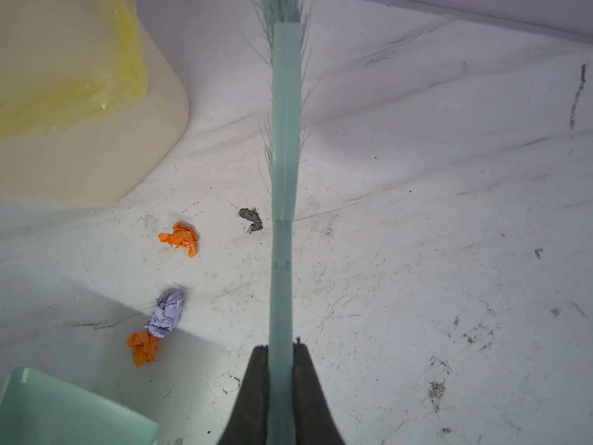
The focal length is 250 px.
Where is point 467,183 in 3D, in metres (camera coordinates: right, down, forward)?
(0.183, -0.040, 0.285)

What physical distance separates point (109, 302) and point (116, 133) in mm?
190

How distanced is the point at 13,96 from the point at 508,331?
0.43m

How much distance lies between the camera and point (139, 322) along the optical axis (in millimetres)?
278

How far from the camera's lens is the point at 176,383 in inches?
10.73

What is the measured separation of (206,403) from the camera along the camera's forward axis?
0.27 metres

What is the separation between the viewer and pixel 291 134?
0.280 feet

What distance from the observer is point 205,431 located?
26.9cm

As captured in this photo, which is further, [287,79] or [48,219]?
[48,219]

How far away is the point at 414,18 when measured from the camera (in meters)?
0.30

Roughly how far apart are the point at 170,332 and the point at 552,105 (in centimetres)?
48.0

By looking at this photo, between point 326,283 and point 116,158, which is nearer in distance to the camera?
point 116,158

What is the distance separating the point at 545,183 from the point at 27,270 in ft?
1.96

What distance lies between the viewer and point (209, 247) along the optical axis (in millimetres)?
282

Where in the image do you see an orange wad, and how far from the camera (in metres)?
(141, 349), 0.267 metres

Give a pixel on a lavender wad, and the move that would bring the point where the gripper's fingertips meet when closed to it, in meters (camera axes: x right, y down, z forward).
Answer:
(165,314), offset (-0.139, 0.049, 0.178)

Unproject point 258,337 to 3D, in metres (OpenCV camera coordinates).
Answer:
(-0.043, 0.118, 0.275)

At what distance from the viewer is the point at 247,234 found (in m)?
0.28
